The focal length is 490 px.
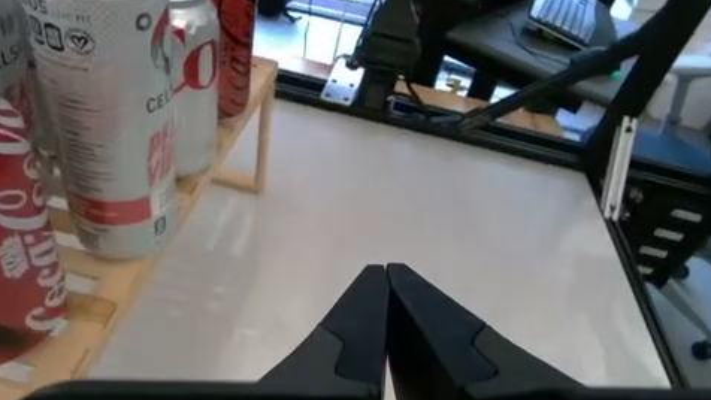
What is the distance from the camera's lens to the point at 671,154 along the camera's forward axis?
5.232 feet

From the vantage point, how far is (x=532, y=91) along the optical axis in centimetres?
72.0

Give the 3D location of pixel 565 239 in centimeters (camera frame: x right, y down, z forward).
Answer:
(27.5, 5.2, 64.5)

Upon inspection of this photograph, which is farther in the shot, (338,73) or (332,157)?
(338,73)

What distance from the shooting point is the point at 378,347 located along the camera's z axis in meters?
0.067

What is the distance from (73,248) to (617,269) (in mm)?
608

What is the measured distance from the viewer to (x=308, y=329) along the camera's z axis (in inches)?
18.12

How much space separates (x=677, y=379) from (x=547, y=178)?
1.100ft

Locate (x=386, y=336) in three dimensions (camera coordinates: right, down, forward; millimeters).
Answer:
(5, 21, 74)

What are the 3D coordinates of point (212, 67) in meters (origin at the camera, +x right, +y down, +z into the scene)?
(-0.087, -0.081, 0.291)

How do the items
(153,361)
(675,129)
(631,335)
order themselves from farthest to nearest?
(675,129)
(631,335)
(153,361)

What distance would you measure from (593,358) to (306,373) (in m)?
0.529

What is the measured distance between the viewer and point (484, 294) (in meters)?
0.539

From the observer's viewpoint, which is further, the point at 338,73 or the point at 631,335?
the point at 338,73

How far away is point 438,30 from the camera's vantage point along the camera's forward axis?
1014 mm

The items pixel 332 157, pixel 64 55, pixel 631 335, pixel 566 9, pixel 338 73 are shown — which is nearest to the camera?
pixel 64 55

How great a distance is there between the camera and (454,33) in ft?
3.251

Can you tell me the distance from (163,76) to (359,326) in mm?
184

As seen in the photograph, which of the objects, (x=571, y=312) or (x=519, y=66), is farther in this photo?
(x=519, y=66)

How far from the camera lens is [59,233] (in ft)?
0.892

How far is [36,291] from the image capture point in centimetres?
19.8

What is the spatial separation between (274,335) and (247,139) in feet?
1.038

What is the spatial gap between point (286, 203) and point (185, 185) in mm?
265
